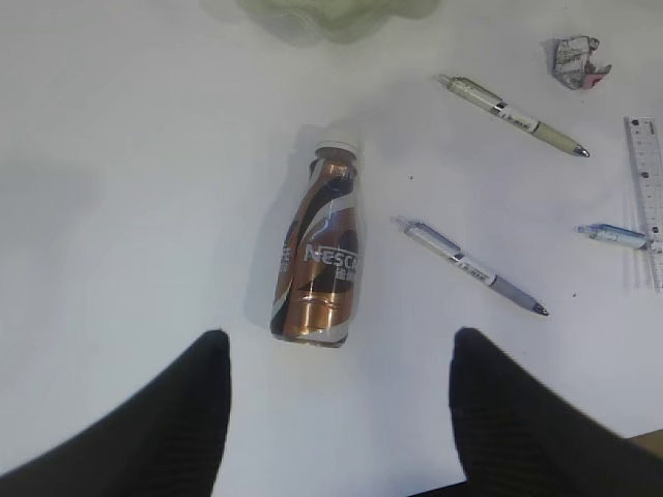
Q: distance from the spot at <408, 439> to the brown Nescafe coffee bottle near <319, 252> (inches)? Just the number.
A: 6.8
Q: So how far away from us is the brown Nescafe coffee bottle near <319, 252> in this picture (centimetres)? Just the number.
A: 35.8
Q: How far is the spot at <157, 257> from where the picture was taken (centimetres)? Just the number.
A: 39.8
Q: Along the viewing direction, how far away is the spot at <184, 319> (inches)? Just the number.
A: 15.6
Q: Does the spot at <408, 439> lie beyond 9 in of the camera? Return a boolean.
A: True
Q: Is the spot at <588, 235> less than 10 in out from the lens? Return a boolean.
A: False
